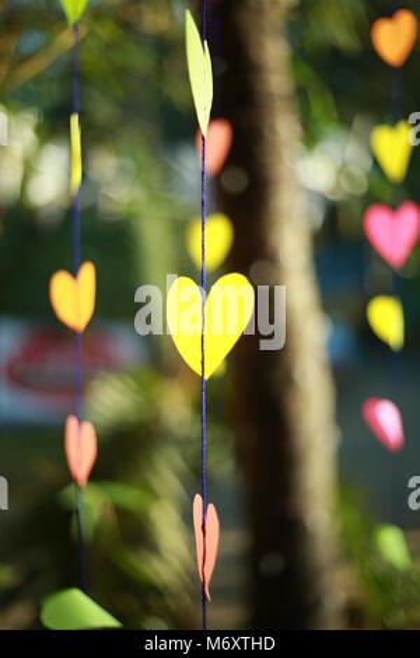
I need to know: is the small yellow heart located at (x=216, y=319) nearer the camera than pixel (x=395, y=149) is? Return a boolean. True
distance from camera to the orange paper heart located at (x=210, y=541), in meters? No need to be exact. 0.85 meters.
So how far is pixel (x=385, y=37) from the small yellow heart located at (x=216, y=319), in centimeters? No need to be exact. approx 34 centimeters
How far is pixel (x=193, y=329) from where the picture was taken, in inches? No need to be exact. Depth: 33 inches.
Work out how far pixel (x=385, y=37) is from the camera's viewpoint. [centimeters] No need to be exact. That's 104 centimeters.
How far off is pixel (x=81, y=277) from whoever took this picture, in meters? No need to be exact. The camera is 0.90 meters from pixel (x=81, y=277).
